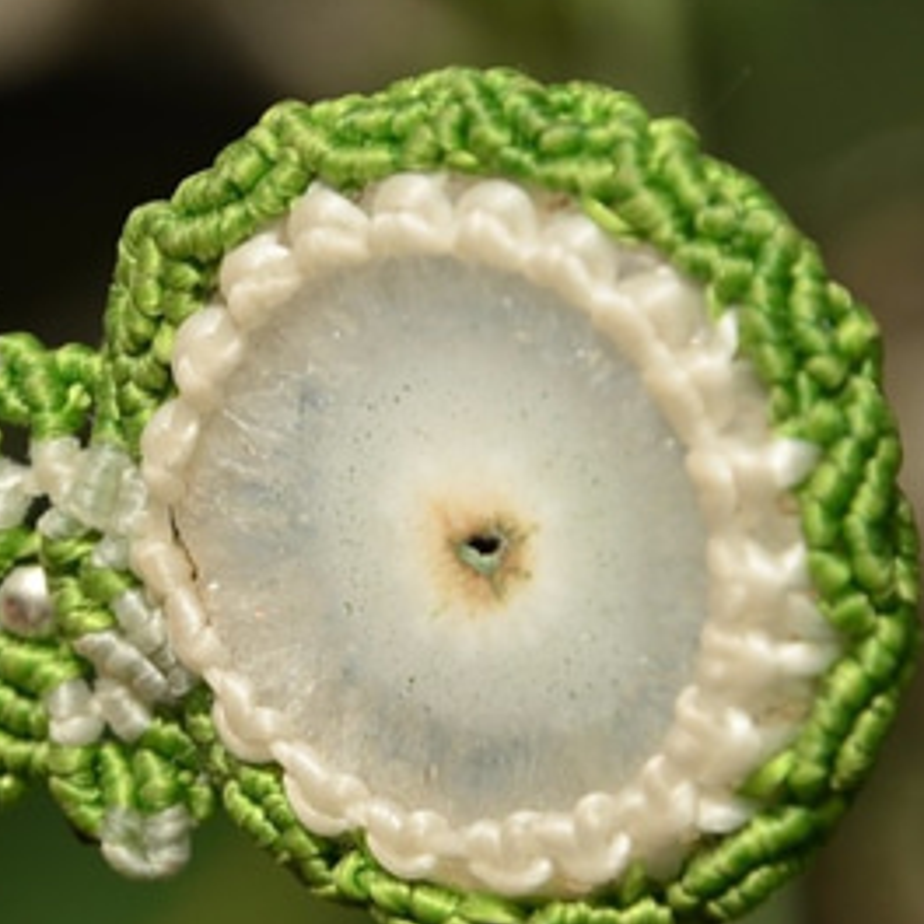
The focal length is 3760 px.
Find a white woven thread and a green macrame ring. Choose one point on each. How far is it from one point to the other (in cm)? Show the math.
White woven thread: at (715, 463), depth ≈ 13.1 cm
Green macrame ring: at (775, 344), depth ≈ 13.1 cm
Offset across the image ≈ 0.5 cm
Depth offset = 13.1 - 13.1 = 0.0 cm
Straight-line distance = √(offset across the image² + depth offset²) = √(0.5² + 0.0²) = 0.5 cm
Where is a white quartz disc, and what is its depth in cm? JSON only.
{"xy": [481, 533], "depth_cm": 13.6}
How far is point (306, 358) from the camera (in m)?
0.14
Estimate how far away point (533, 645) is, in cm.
13.7
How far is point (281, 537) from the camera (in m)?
0.14
